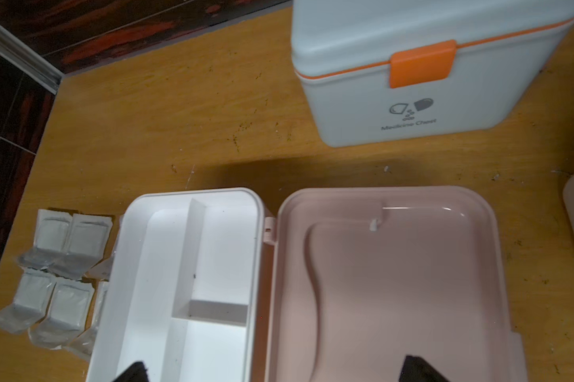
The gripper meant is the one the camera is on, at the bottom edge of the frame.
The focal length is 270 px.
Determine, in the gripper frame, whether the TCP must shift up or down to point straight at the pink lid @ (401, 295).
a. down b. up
a
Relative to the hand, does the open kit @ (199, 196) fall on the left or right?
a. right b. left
b
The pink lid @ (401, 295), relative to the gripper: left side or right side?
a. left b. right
b
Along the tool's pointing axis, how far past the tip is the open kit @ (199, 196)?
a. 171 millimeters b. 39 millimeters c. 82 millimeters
a
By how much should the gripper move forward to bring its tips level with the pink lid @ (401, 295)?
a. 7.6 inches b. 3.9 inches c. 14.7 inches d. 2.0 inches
b
